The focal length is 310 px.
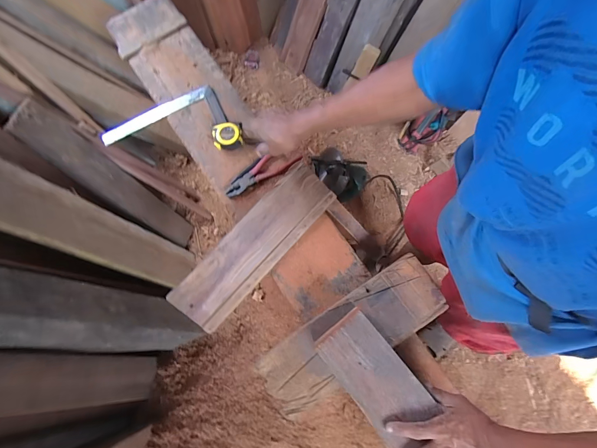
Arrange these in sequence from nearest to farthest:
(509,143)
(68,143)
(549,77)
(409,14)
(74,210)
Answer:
(549,77)
(509,143)
(74,210)
(68,143)
(409,14)

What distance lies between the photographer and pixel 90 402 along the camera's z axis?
2.231ft

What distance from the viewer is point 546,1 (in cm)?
20.0

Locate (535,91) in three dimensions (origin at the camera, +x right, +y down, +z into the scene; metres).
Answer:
(0.185, -0.103, 0.244)

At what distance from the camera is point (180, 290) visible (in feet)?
2.053

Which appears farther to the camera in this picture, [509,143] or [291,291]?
[291,291]

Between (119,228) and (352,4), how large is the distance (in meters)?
1.107

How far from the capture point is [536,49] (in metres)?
0.226

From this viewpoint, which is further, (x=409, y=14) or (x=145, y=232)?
(x=409, y=14)

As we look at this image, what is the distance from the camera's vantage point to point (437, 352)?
1188 millimetres

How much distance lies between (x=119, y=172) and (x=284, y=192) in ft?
1.932

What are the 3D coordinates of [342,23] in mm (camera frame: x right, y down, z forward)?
(171, -769, 1204)

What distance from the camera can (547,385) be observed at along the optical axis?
115.8cm

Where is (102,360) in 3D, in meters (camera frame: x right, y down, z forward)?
(-0.465, 0.324, 0.745)

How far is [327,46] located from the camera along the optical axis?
128.8 cm

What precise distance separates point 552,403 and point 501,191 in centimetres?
129.4

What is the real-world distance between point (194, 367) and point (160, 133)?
776mm

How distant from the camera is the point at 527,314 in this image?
465 mm

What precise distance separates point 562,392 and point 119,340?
1490mm

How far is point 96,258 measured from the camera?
0.791 meters

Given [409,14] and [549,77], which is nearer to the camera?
[549,77]

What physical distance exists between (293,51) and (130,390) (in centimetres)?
138.3

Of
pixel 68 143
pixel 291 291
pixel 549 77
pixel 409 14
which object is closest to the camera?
pixel 549 77
